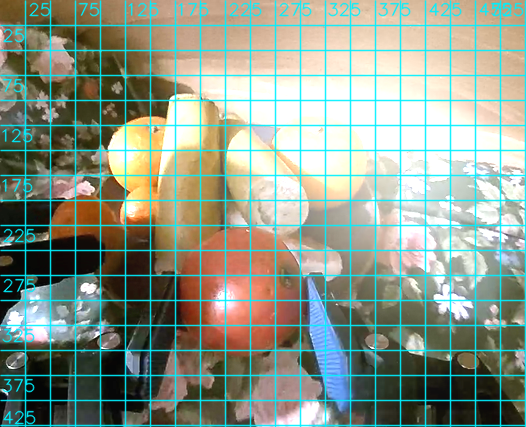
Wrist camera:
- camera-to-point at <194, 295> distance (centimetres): 10.5
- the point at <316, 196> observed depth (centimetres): 19.4
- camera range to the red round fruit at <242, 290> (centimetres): 10.1
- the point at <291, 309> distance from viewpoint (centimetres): 10.7
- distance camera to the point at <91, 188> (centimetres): 23.2
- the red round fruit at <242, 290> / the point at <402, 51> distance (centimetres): 22.5
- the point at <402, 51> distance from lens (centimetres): 21.2
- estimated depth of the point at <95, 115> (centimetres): 25.4
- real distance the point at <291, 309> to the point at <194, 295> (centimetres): 3.3
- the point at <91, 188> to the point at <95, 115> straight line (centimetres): 7.5
